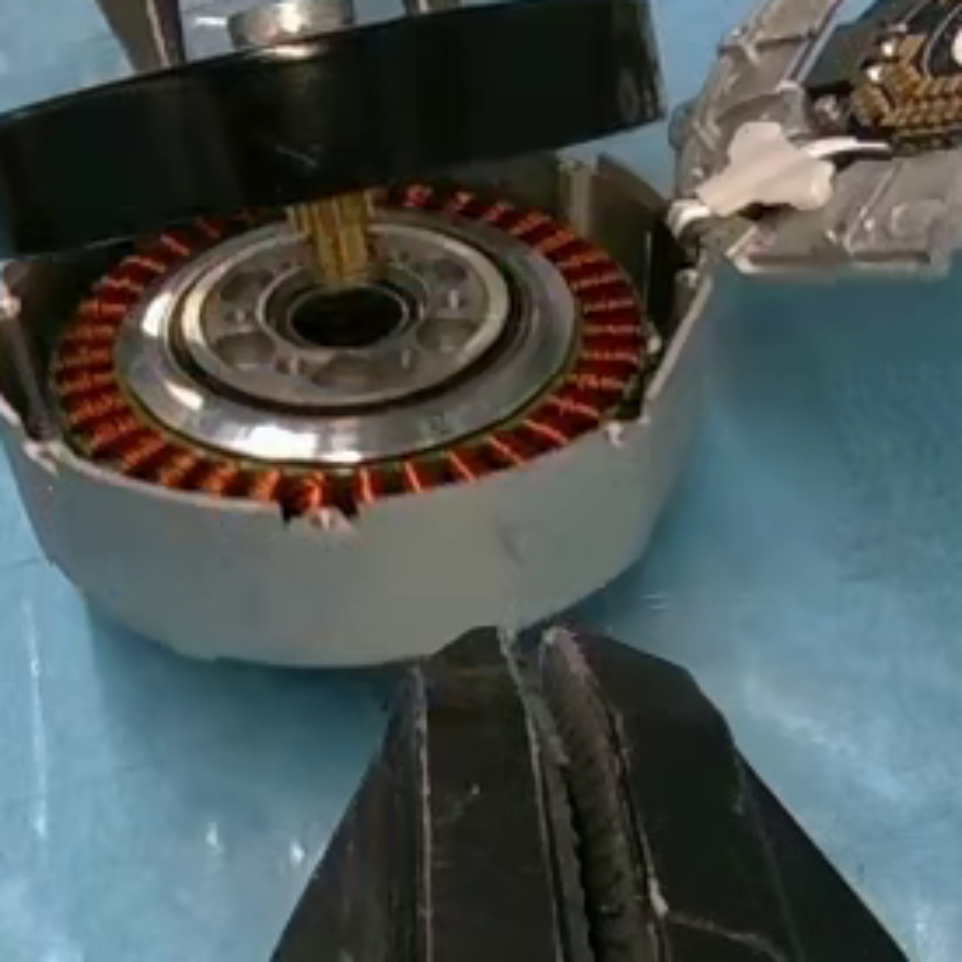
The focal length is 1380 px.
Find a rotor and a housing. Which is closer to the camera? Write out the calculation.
Rotor: at (309, 96), depth ≈ 12.4 cm
Housing: at (341, 418), depth ≈ 15.8 cm
Compare the depths: 12.4 < 15.8
Closer to the camera: rotor
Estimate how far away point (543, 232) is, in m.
0.178
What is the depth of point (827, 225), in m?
0.162
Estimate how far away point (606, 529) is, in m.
0.158
